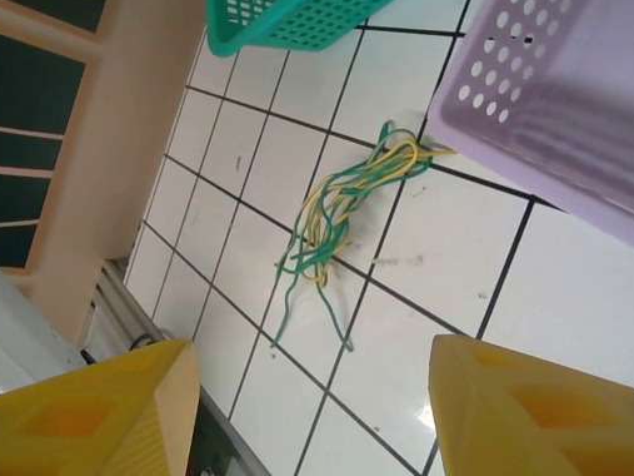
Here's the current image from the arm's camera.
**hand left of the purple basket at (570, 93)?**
Yes

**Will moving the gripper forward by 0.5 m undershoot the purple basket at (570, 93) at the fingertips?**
No

